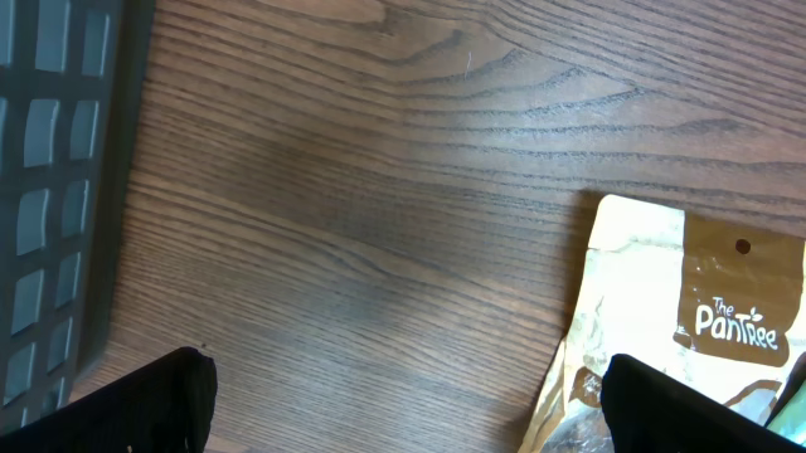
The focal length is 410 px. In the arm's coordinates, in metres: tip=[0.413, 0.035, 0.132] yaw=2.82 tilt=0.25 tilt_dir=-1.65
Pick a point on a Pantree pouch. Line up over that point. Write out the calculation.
Pantree pouch: at (693, 288)
Spot straight below the gripper: (418, 234)
Gap right in the picture ≈ 0.133 m
Gap up in the picture ≈ -0.015 m
Picture right, in the arm's axes = (cos(yaw), sin(yaw)) = (cos(2.82), sin(2.82)) = (-0.949, 0.316)
Picture up, in the arm's axes = (-sin(yaw), cos(yaw)) = (-0.316, -0.949)
Move = gap right · picture right + gap up · picture up = 0.133 · (-0.949, 0.316) + (-0.015) · (-0.316, -0.949) = (-0.121, 0.056) m
Goal = tip + move = (0.413, 0.035) + (-0.121, 0.056) = (0.292, 0.091) m
Distance to move = √((-0.121)² + 0.056²) = 0.133 m
Lined up before the move (within 0.02 m)? 0.133 ≥ 0.02, so no
